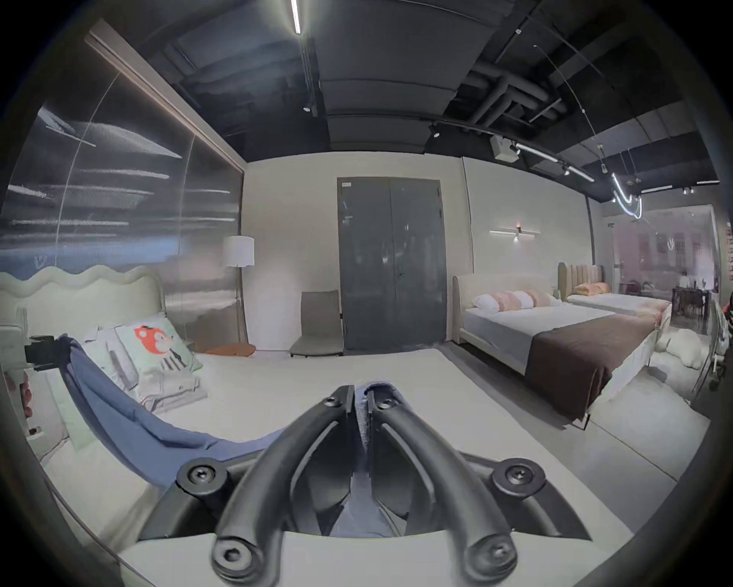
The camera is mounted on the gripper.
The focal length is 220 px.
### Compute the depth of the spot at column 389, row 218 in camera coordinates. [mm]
~2747mm

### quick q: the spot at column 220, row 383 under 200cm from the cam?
Yes

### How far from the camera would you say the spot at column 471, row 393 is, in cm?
~75.4cm

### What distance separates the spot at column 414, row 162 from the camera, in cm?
~268.8cm

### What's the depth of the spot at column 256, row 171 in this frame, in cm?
~255.8cm

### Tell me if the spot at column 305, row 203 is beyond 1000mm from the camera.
Yes

